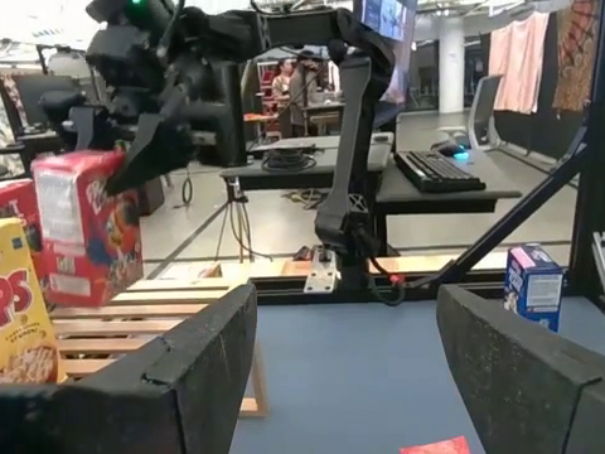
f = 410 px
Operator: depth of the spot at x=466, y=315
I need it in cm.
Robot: about 9cm
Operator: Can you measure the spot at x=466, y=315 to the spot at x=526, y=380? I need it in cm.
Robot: about 2cm
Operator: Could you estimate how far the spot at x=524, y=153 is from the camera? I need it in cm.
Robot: about 508cm
